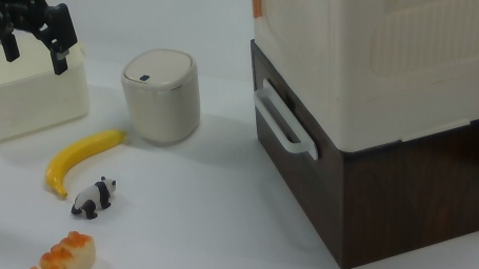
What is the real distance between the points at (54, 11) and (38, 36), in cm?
4.8
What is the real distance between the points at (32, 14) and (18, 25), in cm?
4.0
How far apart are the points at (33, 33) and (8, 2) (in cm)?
5.5
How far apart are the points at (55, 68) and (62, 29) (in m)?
0.068
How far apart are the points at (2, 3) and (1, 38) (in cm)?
9.3
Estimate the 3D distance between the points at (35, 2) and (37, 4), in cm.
0.4
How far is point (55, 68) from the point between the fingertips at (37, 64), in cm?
4.9
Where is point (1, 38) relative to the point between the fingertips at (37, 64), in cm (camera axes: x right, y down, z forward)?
-4.9, -3.7, -1.0
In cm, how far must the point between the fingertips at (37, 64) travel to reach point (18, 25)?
6.9
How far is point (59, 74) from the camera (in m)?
0.891
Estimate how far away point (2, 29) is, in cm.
89.0
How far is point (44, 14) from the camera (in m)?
0.844
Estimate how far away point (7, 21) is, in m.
0.870
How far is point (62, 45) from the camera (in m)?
0.848
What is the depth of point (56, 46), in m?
0.863
